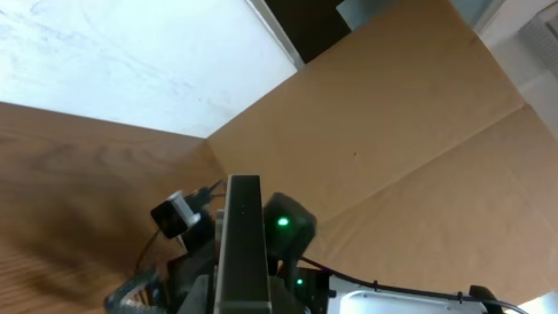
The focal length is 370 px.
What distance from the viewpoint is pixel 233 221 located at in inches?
3.62

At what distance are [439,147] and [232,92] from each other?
55.1 centimetres

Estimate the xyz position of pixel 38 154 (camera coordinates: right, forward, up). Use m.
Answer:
(-0.348, 0.510, 0.004)

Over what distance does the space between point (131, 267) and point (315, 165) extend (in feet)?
2.08

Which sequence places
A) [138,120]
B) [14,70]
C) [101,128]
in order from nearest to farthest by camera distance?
[14,70], [101,128], [138,120]

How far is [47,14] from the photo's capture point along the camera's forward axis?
1.394ft

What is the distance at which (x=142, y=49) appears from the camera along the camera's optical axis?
0.59m

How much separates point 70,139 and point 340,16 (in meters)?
0.81

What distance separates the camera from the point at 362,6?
1.08 meters

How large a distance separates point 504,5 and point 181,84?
6.640 feet

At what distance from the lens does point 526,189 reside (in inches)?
36.78

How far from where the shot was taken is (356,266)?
103.0cm

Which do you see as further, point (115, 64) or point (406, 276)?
point (406, 276)

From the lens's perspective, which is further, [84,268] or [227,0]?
[227,0]

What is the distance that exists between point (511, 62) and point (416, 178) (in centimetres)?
290.9

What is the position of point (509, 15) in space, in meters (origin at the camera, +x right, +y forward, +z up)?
(1.372, 2.343, 0.847)

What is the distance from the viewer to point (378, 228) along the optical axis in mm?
1020

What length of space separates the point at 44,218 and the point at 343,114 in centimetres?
79.6

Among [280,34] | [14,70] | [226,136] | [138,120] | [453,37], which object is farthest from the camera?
[226,136]

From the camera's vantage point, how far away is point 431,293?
45.5 centimetres

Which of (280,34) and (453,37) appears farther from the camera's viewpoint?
(453,37)

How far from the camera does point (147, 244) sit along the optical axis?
2.007 ft

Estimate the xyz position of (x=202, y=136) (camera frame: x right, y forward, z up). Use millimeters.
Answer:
(-243, 1156, 63)
